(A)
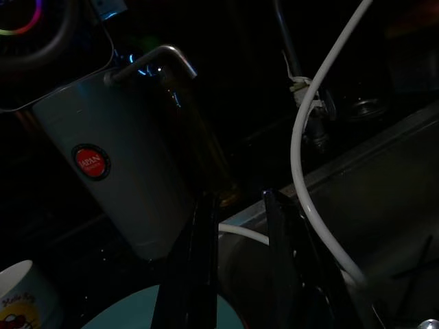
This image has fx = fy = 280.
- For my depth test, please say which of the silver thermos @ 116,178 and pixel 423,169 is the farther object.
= pixel 423,169
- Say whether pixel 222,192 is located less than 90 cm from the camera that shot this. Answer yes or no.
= Yes.
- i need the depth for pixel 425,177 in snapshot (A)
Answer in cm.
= 47.4
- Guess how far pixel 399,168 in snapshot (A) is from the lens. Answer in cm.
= 46.1
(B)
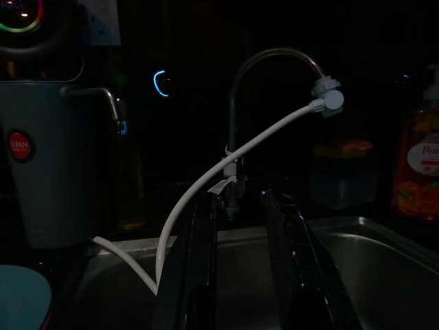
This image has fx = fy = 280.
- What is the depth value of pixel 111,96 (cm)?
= 32.9
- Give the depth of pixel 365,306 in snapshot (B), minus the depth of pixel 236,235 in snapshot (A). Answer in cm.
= 11.9
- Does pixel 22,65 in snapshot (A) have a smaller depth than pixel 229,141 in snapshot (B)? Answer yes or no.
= Yes.
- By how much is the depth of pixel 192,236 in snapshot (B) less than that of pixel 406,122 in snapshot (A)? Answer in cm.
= 38.9
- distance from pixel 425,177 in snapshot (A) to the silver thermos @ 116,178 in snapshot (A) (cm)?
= 49.4
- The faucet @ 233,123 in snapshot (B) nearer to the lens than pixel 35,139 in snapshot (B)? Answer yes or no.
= No.
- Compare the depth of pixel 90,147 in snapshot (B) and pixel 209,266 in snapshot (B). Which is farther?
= pixel 90,147 in snapshot (B)
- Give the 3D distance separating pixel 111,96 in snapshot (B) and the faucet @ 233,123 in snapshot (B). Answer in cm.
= 24.1
